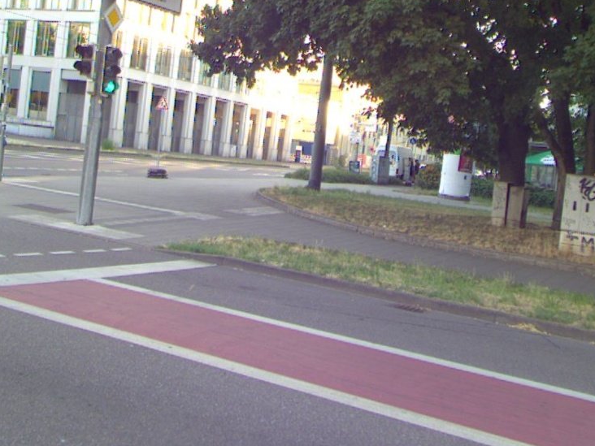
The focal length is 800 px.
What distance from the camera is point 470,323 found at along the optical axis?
988 cm

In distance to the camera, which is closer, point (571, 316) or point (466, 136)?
point (571, 316)

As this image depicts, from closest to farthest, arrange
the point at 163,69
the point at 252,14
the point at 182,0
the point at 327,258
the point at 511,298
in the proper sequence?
the point at 511,298 → the point at 327,258 → the point at 182,0 → the point at 252,14 → the point at 163,69

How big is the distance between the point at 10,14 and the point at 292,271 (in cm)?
6724

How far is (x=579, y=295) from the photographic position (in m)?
11.9

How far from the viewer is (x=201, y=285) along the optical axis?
9732 mm

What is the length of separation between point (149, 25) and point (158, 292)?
6741 centimetres

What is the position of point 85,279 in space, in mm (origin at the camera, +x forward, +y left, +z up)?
(9047, 2430, -629)

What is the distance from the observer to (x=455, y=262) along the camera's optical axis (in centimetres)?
1493

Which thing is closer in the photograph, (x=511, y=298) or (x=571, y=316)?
(x=571, y=316)

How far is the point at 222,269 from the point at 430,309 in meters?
2.99

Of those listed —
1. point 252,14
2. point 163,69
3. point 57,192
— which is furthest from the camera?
point 163,69

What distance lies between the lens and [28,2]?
69.9m

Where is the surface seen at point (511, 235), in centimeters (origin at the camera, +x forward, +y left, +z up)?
(1821, -466, -25)

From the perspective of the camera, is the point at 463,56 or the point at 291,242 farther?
the point at 291,242

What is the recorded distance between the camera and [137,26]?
2786 inches

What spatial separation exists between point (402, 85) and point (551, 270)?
4.28 m

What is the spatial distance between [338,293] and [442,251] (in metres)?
6.08

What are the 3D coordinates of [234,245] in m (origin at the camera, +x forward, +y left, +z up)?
(13.71, 1.10, -0.37)

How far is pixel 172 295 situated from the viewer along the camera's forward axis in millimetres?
8896

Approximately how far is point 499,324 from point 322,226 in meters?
8.52

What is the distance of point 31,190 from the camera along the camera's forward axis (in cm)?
1912

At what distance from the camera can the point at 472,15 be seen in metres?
17.7
